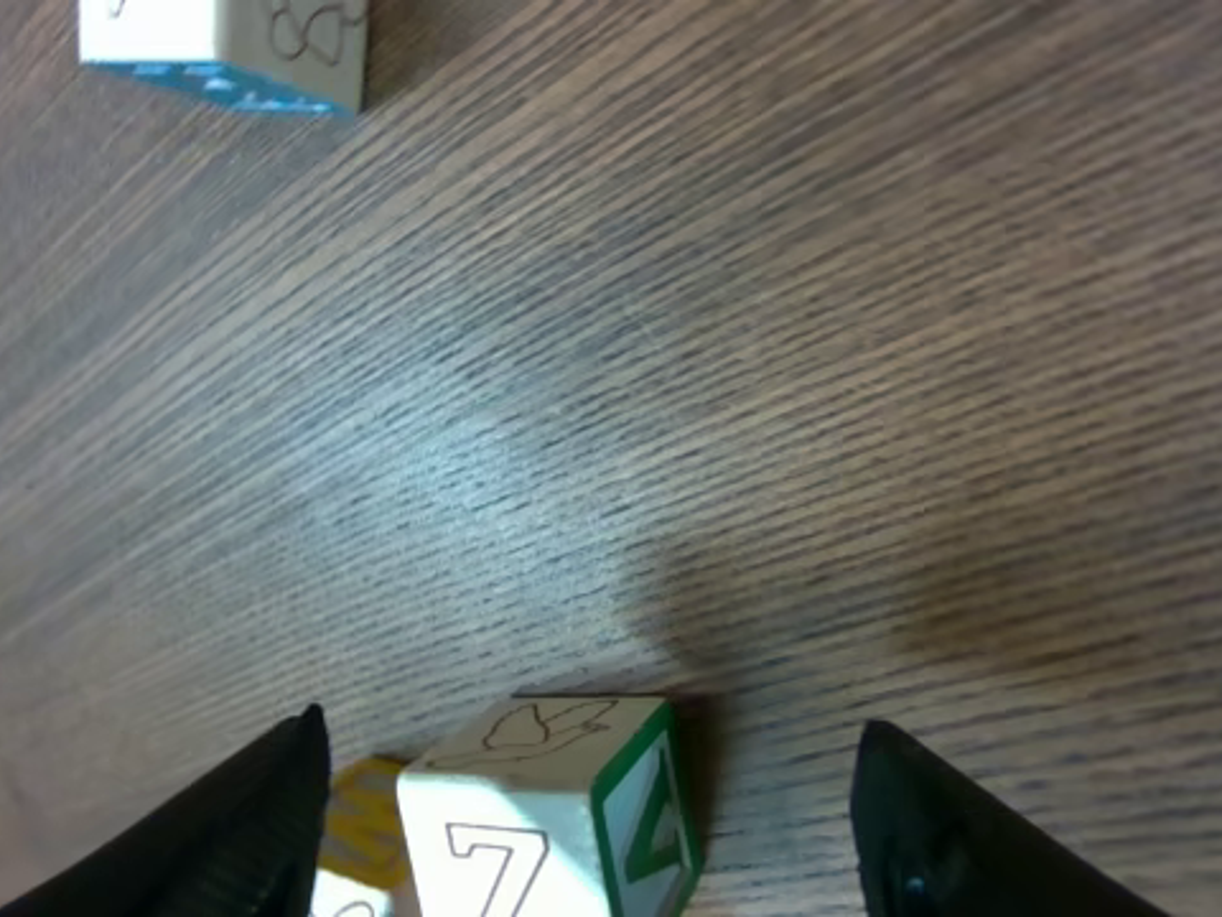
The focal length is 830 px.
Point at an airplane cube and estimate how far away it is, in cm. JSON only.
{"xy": [362, 867], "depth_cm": 12.1}
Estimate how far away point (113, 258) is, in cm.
16.7
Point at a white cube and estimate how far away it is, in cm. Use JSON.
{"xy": [268, 54], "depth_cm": 11.7}
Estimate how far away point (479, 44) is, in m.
0.125
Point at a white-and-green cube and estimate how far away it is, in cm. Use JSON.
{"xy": [543, 801], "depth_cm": 10.1}
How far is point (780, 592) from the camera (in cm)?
11.6
